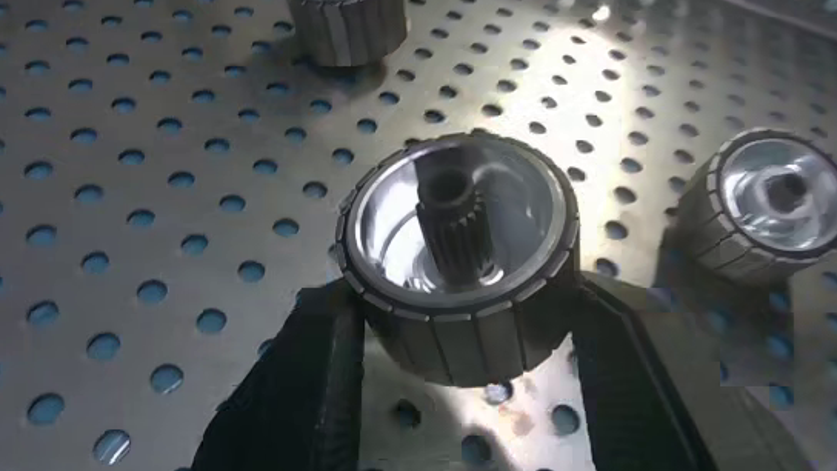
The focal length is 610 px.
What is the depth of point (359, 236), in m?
0.103
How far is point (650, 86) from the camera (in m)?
0.212
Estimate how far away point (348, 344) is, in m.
0.094
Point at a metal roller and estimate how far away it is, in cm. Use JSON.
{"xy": [456, 237], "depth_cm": 9.2}
